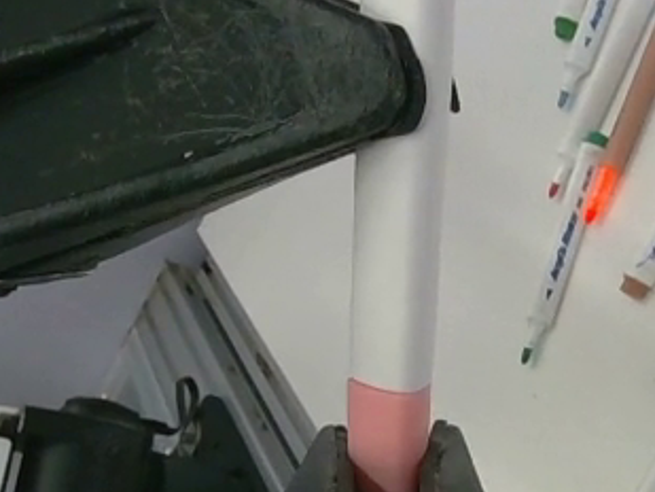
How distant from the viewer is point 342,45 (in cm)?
11.1

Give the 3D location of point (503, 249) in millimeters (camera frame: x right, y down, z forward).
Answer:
(89, 2, 418)

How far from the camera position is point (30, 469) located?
1.437ft

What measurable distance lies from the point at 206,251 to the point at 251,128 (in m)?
0.668

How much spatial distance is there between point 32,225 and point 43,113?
0.67 inches

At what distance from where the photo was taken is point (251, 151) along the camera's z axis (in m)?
0.114

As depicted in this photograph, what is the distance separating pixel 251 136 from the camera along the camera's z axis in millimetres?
115

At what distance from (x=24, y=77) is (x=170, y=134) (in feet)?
0.076

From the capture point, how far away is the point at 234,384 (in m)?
0.597

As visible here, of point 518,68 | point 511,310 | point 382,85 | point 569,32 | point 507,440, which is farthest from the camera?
point 518,68

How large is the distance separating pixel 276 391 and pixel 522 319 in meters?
0.219

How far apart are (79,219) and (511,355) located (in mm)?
298

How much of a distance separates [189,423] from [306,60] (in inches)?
20.94

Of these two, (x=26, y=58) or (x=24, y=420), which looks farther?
(x=24, y=420)

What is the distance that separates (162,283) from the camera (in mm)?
762

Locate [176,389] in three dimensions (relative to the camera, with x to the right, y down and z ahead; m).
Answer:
(-0.114, 0.111, 0.653)

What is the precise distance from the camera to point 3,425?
0.444 meters

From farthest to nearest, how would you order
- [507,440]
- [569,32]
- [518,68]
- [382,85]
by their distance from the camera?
1. [518,68]
2. [569,32]
3. [507,440]
4. [382,85]

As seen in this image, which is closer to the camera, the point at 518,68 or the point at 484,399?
the point at 484,399

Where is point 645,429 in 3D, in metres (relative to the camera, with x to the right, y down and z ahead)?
(0.125, 0.071, 0.312)

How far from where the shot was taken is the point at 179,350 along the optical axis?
69.1 cm

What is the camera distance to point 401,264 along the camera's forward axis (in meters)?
0.119

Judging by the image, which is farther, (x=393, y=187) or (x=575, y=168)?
(x=575, y=168)
